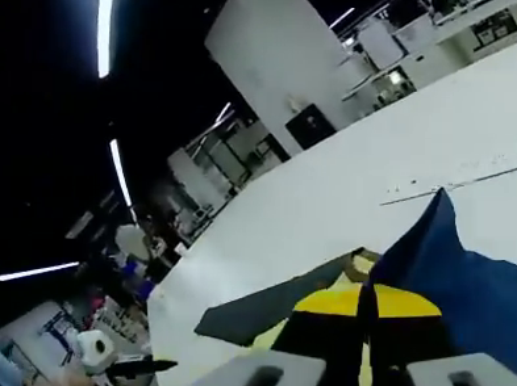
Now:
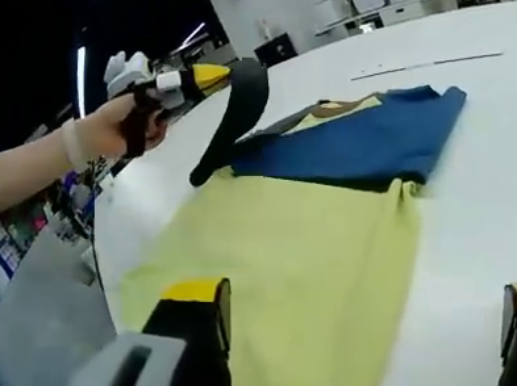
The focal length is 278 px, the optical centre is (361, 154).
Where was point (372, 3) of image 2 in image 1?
[391, 57]
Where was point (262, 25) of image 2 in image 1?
[288, 99]
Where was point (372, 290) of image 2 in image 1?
out of view
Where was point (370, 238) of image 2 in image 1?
out of view
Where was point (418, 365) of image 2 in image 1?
out of view
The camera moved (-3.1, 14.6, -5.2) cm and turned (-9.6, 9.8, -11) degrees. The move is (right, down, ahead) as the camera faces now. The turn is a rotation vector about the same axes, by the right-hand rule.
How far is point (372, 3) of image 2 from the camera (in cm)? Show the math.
Same point in image 1: (391, 57)
Lens distortion: too large to triangulate
Estimated depth: about 213.3 cm
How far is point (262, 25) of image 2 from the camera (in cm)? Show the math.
Same point in image 1: (288, 99)
Lens distortion: too large to triangulate
Estimated depth: about 242.6 cm
